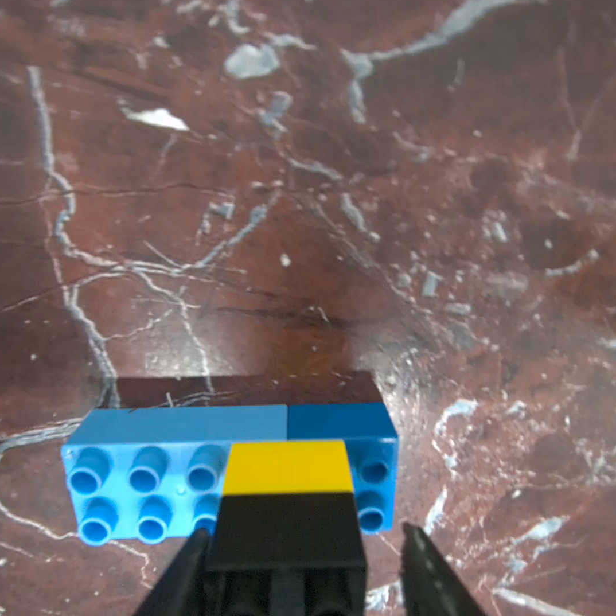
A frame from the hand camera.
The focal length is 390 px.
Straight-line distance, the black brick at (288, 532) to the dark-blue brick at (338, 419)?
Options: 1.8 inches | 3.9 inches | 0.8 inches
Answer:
1.8 inches
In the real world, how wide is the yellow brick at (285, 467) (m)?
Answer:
0.013 metres.
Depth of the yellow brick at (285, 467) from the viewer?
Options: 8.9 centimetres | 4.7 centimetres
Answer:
8.9 centimetres
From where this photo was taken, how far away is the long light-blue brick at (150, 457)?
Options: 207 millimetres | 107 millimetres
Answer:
107 millimetres
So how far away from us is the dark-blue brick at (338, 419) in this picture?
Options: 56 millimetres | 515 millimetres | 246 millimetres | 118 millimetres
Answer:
118 millimetres
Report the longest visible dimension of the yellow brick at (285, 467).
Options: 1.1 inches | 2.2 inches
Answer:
1.1 inches
